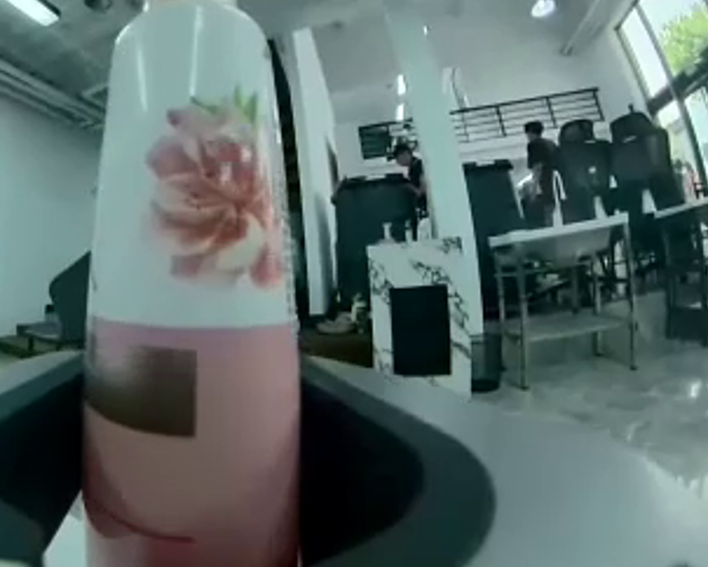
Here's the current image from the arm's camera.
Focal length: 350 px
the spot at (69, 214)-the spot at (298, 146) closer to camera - the spot at (298, 146)
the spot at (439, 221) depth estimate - 2.25 metres
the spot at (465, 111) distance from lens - 7.61 metres
